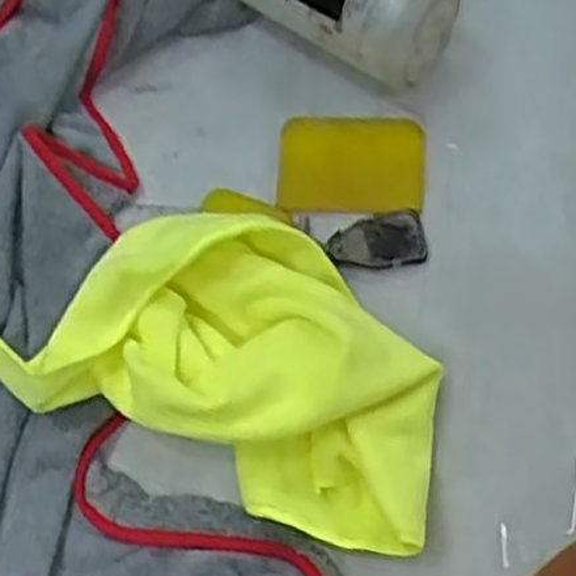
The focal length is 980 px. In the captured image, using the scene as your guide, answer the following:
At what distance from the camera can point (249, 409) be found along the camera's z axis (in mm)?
591

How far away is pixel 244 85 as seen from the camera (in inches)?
30.53

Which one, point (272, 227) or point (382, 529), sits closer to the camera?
point (382, 529)

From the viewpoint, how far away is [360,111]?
74.5 centimetres

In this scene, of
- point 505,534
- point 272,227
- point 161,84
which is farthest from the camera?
point 161,84

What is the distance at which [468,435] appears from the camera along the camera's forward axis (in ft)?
2.009

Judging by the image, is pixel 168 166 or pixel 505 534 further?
pixel 168 166

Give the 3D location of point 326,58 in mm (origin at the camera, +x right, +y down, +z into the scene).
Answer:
(30, -169, 749)

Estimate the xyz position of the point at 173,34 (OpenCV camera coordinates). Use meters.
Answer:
(-0.086, -0.192, 0.787)

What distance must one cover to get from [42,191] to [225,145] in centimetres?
13.5

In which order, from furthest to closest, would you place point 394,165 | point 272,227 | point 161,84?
1. point 161,84
2. point 394,165
3. point 272,227

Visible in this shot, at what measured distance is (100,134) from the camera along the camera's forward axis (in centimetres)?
74.1

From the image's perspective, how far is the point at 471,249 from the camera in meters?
0.667

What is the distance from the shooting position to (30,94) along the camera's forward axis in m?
0.747

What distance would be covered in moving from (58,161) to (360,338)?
0.267m

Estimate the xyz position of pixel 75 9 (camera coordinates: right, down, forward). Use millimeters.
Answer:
(-161, -212, 801)

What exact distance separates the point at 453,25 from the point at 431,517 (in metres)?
0.347

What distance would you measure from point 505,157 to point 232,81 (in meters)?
0.216

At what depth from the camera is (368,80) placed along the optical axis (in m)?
0.734

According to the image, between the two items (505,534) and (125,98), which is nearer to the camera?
(505,534)

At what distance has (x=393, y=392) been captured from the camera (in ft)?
1.929

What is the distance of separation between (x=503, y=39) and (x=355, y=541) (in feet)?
2.161

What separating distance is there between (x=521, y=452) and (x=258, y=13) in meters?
0.391
